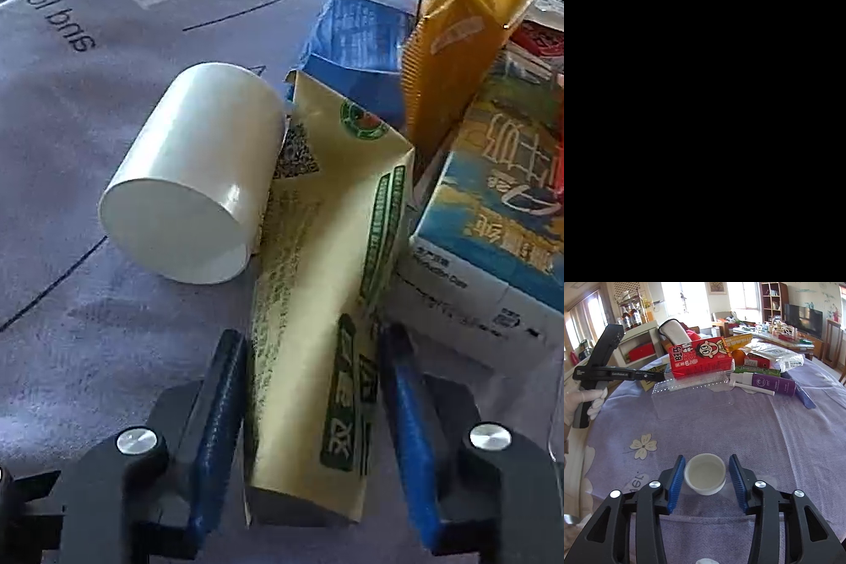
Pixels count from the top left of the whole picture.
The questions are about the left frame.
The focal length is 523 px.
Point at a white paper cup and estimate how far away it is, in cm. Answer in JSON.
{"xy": [196, 175], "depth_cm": 11.8}
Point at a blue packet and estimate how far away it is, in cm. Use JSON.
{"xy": [352, 40], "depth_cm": 18.8}
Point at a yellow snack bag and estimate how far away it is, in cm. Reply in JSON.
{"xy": [462, 40], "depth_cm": 15.3}
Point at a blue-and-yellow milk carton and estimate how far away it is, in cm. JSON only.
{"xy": [496, 226], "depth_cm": 12.3}
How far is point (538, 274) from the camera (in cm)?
11.8
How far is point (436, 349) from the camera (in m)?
0.14
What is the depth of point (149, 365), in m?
0.13
